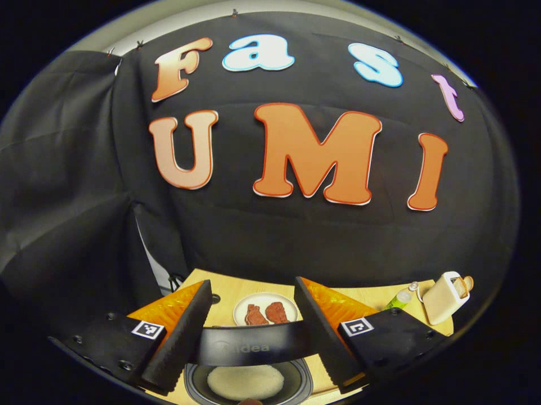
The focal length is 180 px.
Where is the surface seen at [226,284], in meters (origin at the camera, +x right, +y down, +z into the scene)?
(-0.168, 0.375, 0.632)

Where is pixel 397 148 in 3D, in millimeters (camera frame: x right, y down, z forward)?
(384, -181, 417)

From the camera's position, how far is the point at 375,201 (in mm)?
489

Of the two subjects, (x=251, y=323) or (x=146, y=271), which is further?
(x=146, y=271)

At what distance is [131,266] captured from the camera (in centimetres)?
72.6

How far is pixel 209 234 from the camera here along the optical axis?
27.13 inches

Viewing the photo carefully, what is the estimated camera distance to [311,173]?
489mm

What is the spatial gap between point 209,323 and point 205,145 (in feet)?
2.225

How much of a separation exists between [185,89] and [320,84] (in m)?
0.466

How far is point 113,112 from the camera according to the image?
504 millimetres

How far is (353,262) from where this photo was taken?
58.7cm

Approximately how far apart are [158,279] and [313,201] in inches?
48.09

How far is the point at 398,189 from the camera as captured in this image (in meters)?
0.462

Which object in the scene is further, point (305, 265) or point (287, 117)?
point (305, 265)

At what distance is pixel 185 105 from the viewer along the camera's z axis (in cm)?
49.8

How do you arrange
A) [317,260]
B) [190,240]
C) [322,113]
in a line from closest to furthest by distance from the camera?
[322,113], [317,260], [190,240]

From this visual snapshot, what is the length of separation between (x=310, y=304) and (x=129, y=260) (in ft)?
3.426

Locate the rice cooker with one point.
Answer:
(249, 365)
